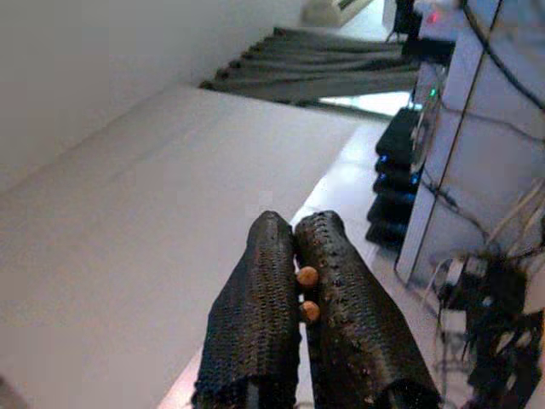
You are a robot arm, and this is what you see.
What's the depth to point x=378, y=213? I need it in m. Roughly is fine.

Roughly 0.90 meters

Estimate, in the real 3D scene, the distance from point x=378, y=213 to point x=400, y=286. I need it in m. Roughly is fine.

Roughly 0.22 meters

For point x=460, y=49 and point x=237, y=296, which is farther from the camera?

Point x=460, y=49

